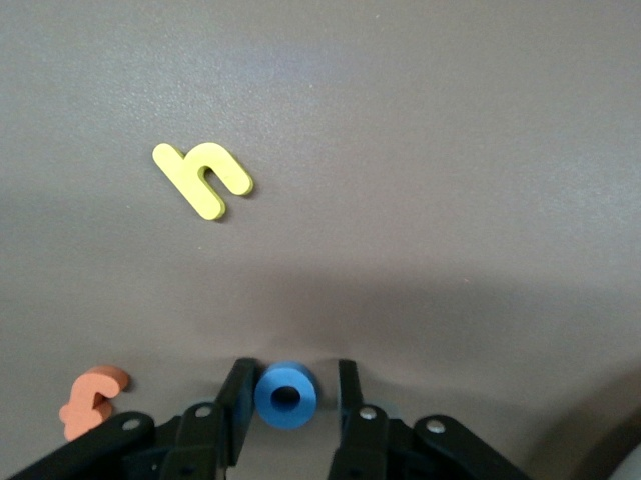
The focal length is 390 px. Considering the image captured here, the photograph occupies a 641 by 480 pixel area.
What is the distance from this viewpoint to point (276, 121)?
149 mm

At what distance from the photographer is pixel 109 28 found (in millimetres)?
147

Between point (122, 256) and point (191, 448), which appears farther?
point (122, 256)

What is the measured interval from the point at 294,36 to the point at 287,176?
0.05 meters

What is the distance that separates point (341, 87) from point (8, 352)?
0.563 feet

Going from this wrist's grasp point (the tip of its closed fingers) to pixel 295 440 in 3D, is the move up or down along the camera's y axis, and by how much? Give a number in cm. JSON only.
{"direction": "down", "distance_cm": 2.3}

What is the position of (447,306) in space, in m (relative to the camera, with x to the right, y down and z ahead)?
(0.050, 0.026, 0.155)

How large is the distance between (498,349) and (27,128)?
206 millimetres

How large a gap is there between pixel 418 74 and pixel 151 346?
0.15 m

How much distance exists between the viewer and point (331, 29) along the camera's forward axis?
147mm

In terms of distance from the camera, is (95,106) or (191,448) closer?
(191,448)

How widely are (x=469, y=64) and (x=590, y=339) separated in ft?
0.39

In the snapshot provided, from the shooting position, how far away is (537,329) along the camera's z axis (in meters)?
0.15

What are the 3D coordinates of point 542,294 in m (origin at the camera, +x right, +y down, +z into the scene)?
(0.088, 0.021, 0.154)

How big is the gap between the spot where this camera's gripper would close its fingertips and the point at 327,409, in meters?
0.02

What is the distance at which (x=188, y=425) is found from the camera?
11.1 cm

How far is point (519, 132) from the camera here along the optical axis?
0.15 m

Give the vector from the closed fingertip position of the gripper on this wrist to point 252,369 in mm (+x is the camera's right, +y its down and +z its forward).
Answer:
(-17, -9, -12)

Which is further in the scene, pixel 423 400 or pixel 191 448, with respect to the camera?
pixel 423 400

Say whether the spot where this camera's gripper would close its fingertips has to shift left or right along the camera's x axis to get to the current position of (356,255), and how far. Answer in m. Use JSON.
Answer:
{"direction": "right", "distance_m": 0.024}

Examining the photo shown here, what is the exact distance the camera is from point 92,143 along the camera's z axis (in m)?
0.15

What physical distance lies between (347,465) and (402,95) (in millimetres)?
126

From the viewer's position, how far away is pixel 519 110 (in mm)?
149

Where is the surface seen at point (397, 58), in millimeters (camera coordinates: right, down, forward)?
(28, -70, 147)

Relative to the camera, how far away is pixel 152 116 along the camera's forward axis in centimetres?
14.9
